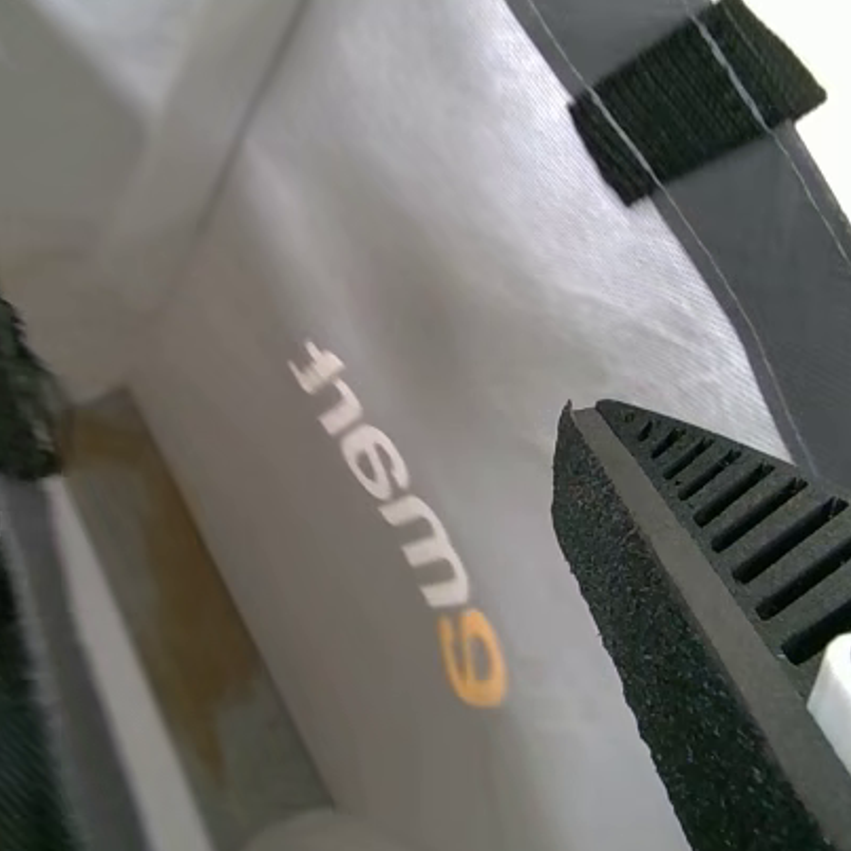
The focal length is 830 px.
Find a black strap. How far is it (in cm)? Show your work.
Position in the image: (719, 81)
Edge pixels: (599, 166), (782, 44)
Span in the image = sqrt((782 - 599)^2 + (166 - 44)^2) = 220 px
Physical span ≈ 4.3 cm
Depth = focal length * physical span / span in the image = 830 * 4.3 / 220 = 16.2 cm
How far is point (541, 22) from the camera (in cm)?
18.0
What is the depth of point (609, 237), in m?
0.194
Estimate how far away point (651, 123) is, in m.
0.170
